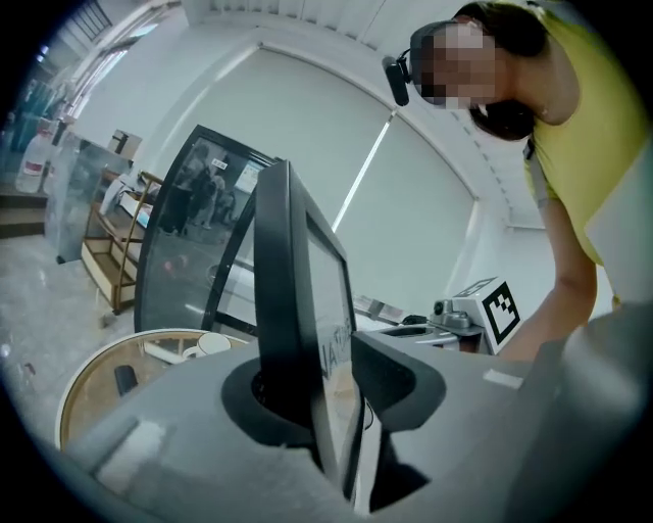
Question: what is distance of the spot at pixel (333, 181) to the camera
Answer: I'd estimate 120.0 centimeters.

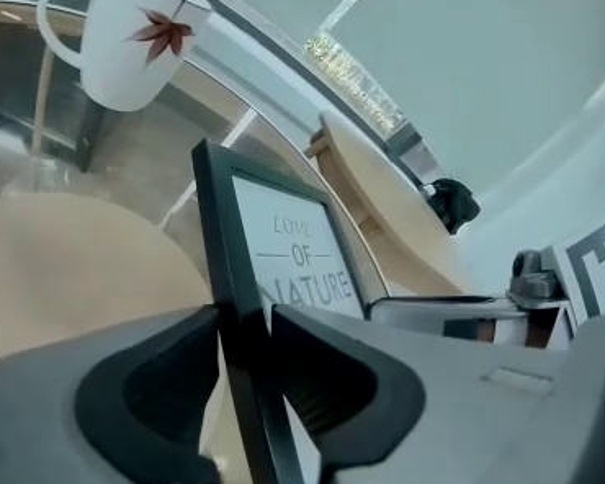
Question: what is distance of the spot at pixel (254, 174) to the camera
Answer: I'd estimate 12.6 centimeters.

